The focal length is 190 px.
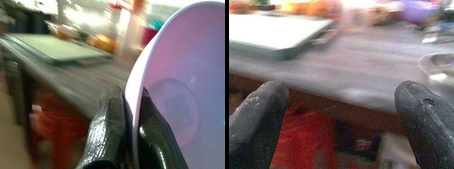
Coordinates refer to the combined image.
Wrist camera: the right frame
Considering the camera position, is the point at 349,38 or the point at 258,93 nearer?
the point at 258,93

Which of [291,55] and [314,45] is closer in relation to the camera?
[291,55]

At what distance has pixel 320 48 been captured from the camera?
0.403 meters

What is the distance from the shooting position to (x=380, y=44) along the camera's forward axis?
468 mm

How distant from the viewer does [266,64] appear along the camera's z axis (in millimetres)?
317

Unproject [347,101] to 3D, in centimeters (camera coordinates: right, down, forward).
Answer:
(0.9, 2.6, 28.5)

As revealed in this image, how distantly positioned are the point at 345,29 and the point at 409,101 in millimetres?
502

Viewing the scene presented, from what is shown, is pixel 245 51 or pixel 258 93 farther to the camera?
pixel 245 51

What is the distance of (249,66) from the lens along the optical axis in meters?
0.319

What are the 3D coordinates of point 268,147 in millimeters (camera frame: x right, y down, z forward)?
(-28, 24, 69)

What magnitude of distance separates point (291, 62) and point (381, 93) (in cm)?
16.8

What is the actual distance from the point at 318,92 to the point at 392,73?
0.137 m

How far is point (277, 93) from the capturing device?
0.265 feet

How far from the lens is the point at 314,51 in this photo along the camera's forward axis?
38.5 centimetres

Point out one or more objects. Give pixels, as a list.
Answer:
- green cutting board (252, 28)

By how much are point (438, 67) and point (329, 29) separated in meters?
0.287

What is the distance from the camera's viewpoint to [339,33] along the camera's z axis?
0.521m

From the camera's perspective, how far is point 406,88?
9.2 cm
